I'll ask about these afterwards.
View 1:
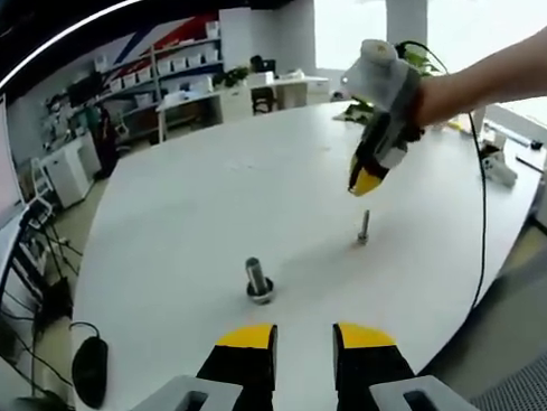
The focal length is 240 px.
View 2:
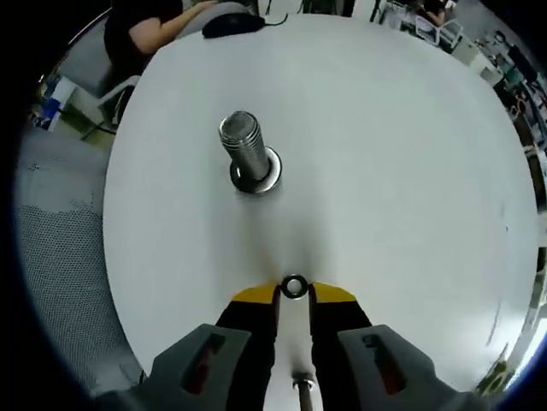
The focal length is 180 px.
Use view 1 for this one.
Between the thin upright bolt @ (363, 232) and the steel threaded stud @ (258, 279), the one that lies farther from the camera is the thin upright bolt.
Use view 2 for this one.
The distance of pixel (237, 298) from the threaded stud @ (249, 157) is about 7 cm.
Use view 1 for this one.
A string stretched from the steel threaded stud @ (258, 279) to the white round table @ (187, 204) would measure 32 cm.
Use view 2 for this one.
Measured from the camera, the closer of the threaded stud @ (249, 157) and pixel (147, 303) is the threaded stud @ (249, 157).
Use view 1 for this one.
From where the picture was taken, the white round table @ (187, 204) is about 53 cm away.
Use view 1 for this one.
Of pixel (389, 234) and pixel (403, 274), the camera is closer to pixel (403, 274).
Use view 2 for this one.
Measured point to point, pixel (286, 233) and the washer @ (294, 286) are 4 cm apart.
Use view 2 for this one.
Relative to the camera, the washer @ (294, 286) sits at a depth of 12 cm.
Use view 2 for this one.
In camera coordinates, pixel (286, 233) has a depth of 13 cm.
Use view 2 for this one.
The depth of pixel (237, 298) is 8 cm.
